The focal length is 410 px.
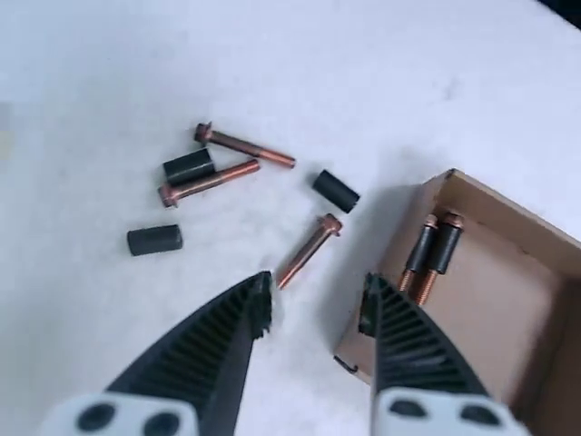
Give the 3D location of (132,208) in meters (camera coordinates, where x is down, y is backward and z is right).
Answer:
(-0.007, -0.286, -0.115)

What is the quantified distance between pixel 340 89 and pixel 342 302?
0.162 m

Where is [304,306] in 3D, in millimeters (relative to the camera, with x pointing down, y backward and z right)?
(64, -296, 4)

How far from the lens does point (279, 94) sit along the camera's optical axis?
0.311m

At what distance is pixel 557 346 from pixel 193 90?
0.334m

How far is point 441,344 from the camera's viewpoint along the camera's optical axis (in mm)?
96

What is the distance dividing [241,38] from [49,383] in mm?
276

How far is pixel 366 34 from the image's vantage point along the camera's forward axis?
327 mm

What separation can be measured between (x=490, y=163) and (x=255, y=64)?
0.657 feet

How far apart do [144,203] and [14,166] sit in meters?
0.088

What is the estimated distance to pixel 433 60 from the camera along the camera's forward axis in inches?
13.10

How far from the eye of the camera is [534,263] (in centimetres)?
31.9

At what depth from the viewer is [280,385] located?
0.287 m

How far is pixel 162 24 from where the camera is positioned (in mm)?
306

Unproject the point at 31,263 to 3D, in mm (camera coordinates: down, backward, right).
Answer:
(30, -273, -177)

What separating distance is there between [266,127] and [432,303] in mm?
180

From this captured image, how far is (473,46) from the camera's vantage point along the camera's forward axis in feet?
1.114

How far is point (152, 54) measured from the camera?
30.1 cm
